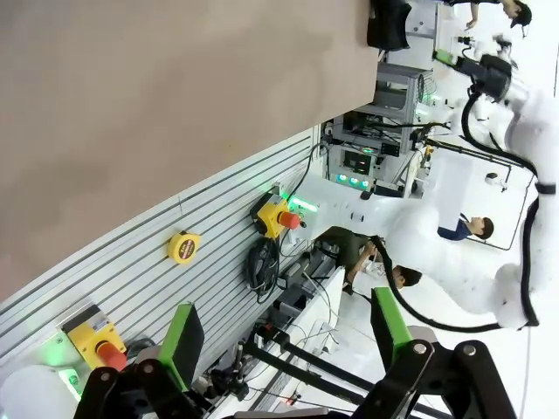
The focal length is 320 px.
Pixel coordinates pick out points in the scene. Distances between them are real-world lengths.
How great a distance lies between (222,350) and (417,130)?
6.904 ft

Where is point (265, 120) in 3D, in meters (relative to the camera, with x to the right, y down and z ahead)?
(-0.022, -0.139, 0.457)

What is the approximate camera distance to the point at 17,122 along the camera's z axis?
179 millimetres

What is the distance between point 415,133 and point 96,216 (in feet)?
7.81

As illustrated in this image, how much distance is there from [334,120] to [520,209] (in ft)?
8.29

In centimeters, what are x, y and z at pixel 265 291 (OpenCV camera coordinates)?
(-4.0, 21.8, 87.7)

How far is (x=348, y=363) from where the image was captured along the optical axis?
119.4 cm

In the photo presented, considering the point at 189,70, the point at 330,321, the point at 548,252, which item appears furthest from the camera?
the point at 330,321

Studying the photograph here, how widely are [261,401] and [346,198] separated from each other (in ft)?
2.15

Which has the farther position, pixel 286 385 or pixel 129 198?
pixel 286 385

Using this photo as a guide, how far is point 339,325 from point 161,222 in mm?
1041

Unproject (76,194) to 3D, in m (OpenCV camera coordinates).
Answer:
(-0.185, -0.018, 0.248)

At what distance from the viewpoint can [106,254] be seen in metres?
0.45

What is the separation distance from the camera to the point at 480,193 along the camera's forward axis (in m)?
3.19

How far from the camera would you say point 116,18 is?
21.8 centimetres

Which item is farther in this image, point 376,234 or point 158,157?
point 376,234

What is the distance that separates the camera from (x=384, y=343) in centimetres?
11.2

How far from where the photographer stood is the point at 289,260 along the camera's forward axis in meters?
0.98

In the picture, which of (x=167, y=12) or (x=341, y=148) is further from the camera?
(x=341, y=148)

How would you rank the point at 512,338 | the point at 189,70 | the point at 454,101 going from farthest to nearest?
the point at 454,101 → the point at 512,338 → the point at 189,70

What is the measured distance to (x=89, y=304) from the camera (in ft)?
1.42

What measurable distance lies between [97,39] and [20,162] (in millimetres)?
122

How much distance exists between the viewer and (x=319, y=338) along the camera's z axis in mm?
1178
